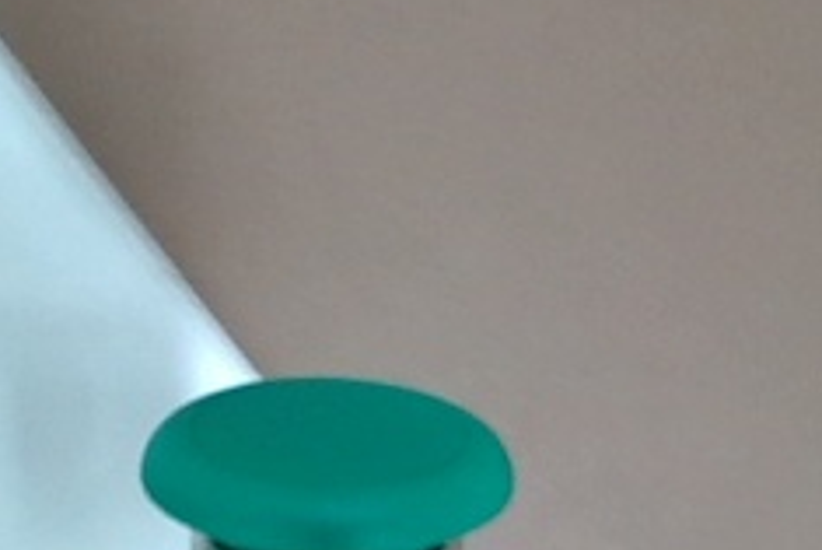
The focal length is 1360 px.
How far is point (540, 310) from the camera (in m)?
0.40
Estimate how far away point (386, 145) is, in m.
0.40
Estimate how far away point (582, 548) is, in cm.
39.7
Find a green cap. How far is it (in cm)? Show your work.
Position in the image: (323, 488)
Edge pixels: (145, 486), (512, 486)
Apparent size = 512 - 145 = 367 px
True size ≈ 3.6 cm
Depth = focal length · true size / apparent size = 1360 · 3.6 / 367 = 13.3 cm
